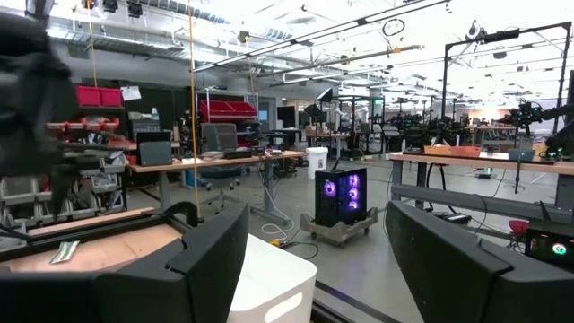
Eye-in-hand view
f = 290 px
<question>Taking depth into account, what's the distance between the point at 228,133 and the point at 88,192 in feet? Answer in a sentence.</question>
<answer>The vector from the point at 228,133 to the point at 88,192 has a length of 4.5 feet.</answer>
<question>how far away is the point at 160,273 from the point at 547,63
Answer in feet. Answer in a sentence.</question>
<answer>The point at 547,63 and the point at 160,273 sit about 18.5 feet from each other.</answer>
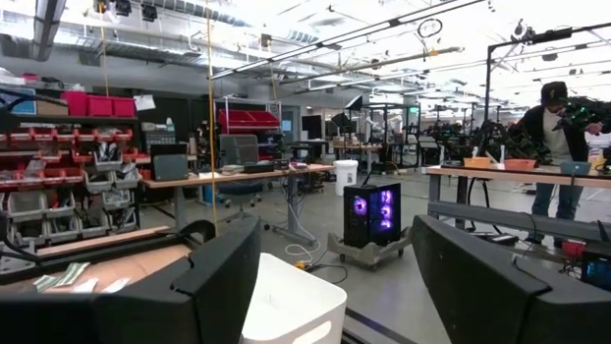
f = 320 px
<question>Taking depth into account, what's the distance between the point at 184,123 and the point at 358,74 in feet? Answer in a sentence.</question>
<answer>The vector from the point at 184,123 to the point at 358,74 has a length of 9.1 feet.</answer>
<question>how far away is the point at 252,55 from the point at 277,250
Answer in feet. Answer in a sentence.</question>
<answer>The point at 277,250 and the point at 252,55 sit about 10.7 feet from each other.</answer>
